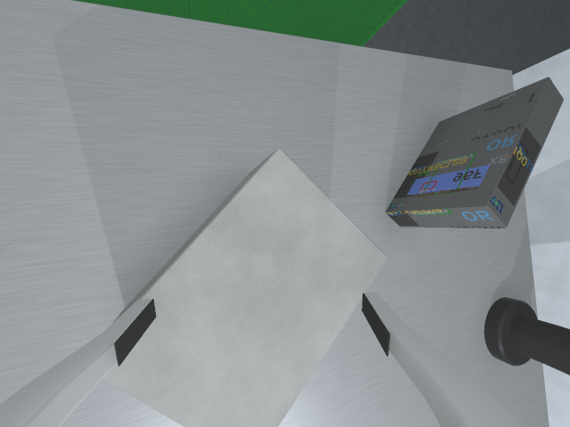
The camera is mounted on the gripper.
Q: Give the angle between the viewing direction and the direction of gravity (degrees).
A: 20
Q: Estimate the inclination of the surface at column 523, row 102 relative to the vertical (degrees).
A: 0
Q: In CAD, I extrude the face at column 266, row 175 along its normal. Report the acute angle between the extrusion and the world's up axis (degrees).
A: 0
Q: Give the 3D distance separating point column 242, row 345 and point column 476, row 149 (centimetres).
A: 27.7
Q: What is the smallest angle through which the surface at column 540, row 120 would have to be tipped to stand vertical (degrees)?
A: 90
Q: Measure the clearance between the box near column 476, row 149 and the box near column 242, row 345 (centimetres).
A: 8.8
